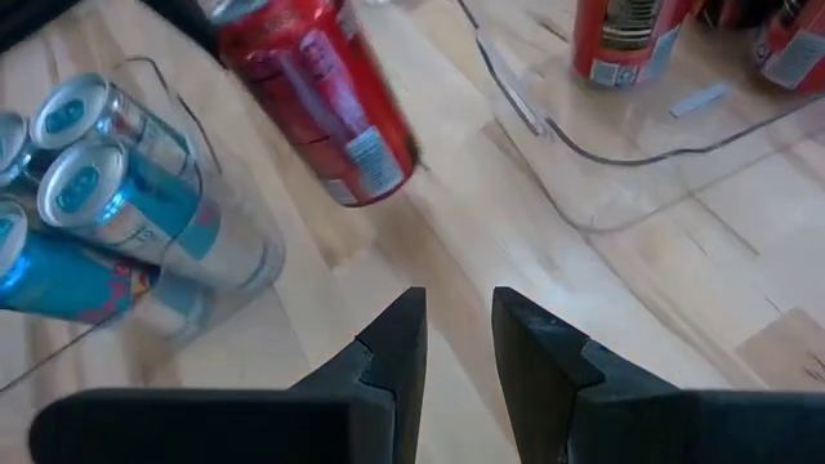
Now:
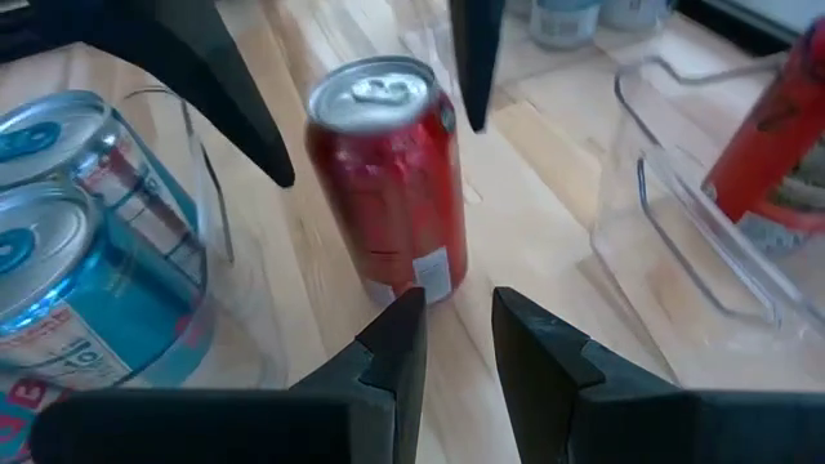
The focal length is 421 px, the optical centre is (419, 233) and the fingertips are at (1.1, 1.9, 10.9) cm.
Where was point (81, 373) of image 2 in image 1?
[147, 245]
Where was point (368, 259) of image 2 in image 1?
[307, 151]
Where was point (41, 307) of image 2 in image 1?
[114, 206]
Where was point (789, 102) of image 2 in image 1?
out of view
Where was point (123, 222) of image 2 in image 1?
[143, 157]
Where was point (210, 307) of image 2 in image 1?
[211, 205]
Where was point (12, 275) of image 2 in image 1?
[92, 191]
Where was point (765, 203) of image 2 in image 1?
[601, 49]
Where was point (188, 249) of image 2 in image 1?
[189, 170]
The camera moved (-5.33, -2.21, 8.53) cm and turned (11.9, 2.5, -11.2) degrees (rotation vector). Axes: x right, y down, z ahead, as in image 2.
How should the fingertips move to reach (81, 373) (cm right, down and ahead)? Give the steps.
In image 1: (147, 245)
Lens distortion: small
Corrected for the turn = (147, 245) rotated by (-11.9, -2.5, 11.2) degrees = (110, 277)
Parallax in y = 277 - 373 = -96 px
Pixels from centre = 277 - 233 = 44 px
Depth = (focal length × move down - pixels from centre × move ahead) / parallax = (421 × (-2.21) - 44 × 8.53) / (-96) = (-930.41 - 375.32) / (-96) = -1305.73 / (-96) = 13.6 cm
Right of the camera ≈ -11.1 cm
Down from the camera ≈ 4.5 cm
From the fingertips = (right, down, depth) - fingertips = (-11.1, 4.5, 13.6) - (1.1, 1.9, 10.9) = (-12.2, 2.6, 2.7) cm
Between the fingers? no
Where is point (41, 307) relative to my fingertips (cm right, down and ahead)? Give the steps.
In image 1: (114, 206)
Lens distortion: small
Corrected for the turn = (114, 206) rotated by (-11.9, -2.5, 11.2) degrees = (90, 231)
Parallax in y = 231 - 307 = -76 px
Pixels from centre = 231 - 233 = -2 px
Depth = (focal length × move down - pixels from centre × move ahead) / parallax = (421 × (-2.21) - (-2) × 8.53) / (-76) = (-930.41 - (-17.06)) / (-76) = -913.35 / (-76) = 12.0 cm
Right of the camera = (x - centre x) × depth / focal length = (41 - 419) × 12.0 / 421 = -10.8 cm
Down from the camera = (y - centre y) × depth / focal length = (307 - 233) × 12.0 / 421 = 2.1 cm
From the fingertips = (right, down, depth) - fingertips = (-10.8, 2.1, 12.0) - (1.1, 1.9, 10.9) = (-11.9, 0.2, 1.1) cm
Between the fingers? no
